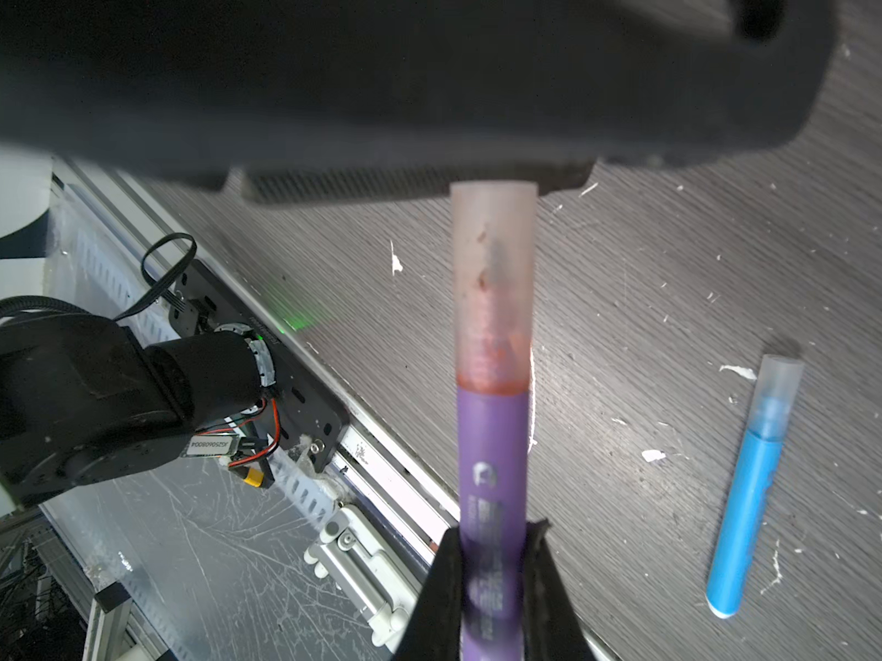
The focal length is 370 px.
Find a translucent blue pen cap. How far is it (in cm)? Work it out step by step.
Pixel: (781, 370)
Endpoints: (762, 438), (785, 357)
Size in pixels = √((785 - 762)² + (438 - 357)²) = 84 px
Actual size ≈ 3.7 cm
Distance = focal length × actual size / size in pixels = 370 × 3.7 / 84 = 16.3 cm
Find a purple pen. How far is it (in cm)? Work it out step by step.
Pixel: (495, 574)
Endpoints: (458, 421), (528, 421)
Size in pixels = 528 - 458 = 70 px
Actual size ≈ 1.3 cm
Distance = focal length × actual size / size in pixels = 370 × 1.3 / 70 = 6.9 cm
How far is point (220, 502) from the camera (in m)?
0.370
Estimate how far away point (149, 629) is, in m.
0.497
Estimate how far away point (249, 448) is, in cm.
30.9
